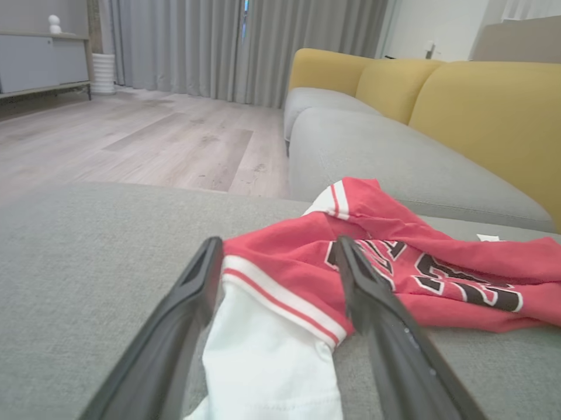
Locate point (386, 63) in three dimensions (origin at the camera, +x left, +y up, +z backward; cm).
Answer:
(-74.5, 103.2, -203.9)

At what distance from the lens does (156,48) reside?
3234mm

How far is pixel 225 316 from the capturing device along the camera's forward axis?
0.566ft

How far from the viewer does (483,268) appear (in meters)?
0.258

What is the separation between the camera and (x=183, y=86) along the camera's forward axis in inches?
134.50

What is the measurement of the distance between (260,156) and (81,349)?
166.1 cm

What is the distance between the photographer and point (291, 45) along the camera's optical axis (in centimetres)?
324.7

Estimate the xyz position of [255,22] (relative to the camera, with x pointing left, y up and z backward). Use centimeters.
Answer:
(27.6, 204.1, -315.3)

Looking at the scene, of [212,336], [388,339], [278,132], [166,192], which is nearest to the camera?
[388,339]

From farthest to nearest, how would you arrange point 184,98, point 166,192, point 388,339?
point 184,98 → point 166,192 → point 388,339

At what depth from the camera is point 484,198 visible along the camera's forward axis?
24.44 inches

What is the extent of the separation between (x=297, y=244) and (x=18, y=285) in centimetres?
21.3

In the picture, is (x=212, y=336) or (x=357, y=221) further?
(x=357, y=221)

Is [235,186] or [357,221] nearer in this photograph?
[357,221]

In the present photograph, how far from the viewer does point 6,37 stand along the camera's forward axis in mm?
1566

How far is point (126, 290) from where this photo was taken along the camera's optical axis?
0.209 metres

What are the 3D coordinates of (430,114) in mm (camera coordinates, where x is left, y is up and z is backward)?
(-703, 449, -1349)

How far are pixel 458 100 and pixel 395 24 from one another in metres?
2.167

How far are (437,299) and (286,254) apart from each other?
0.120 meters

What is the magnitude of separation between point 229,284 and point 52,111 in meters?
2.526

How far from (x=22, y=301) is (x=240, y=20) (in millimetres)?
3642

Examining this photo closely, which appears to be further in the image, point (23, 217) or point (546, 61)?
point (546, 61)

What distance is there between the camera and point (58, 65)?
201.0 centimetres
